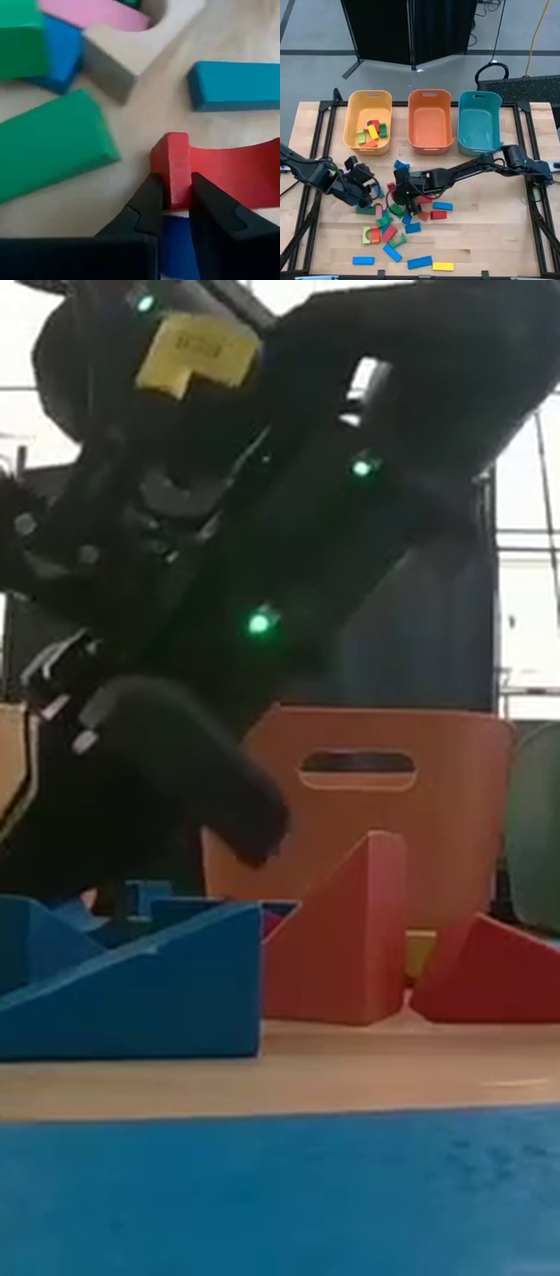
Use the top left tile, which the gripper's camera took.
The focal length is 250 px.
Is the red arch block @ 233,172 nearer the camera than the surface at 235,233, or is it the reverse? surface at 235,233
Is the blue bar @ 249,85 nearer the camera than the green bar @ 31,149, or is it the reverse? green bar
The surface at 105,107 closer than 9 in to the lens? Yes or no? Yes.
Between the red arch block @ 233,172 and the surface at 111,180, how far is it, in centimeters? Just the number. 5.7
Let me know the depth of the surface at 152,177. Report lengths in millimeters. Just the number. 102
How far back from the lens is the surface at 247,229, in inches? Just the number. 2.4
